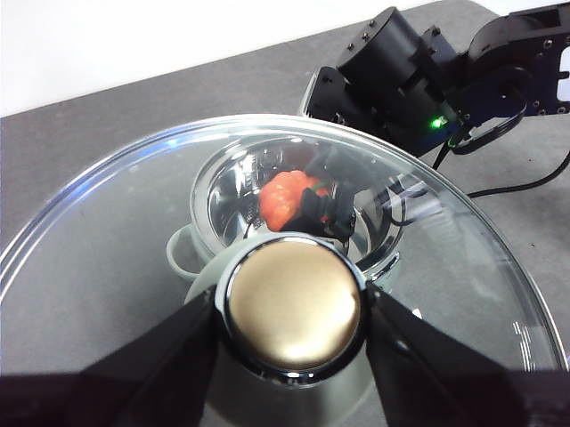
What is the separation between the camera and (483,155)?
70.6 centimetres

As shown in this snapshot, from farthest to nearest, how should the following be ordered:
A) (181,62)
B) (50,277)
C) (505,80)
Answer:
(181,62) > (50,277) > (505,80)

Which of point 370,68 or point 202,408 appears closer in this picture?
point 202,408

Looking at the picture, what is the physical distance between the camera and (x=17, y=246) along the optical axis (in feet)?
0.609

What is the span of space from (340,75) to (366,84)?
2.4 cm

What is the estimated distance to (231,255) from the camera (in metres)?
0.138

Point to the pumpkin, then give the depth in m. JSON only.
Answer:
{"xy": [282, 197], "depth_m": 0.245}

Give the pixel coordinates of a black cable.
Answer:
[525, 183]

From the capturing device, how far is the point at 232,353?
0.358 feet

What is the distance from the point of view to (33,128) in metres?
0.724

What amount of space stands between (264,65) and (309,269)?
83.1 cm

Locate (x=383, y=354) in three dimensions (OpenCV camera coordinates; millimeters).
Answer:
(25, 39, 112)

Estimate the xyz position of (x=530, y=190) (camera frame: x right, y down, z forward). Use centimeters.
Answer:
(38.4, -3.7, 65.5)

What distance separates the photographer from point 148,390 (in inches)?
3.11

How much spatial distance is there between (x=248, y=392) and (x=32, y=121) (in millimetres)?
800

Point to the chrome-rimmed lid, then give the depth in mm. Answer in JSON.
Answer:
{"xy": [107, 257], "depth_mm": 541}

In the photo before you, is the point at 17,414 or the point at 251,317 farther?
the point at 251,317

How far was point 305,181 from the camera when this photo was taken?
24.6 cm

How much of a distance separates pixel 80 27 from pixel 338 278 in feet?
2.505

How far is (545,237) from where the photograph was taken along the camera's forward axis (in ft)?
1.952
